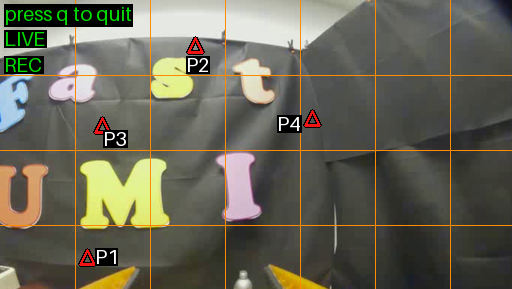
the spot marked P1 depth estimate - 66 cm.
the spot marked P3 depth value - 84 cm.
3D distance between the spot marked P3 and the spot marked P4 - 94 cm.
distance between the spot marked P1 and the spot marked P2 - 120 cm.
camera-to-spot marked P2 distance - 111 cm.
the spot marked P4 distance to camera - 115 cm.
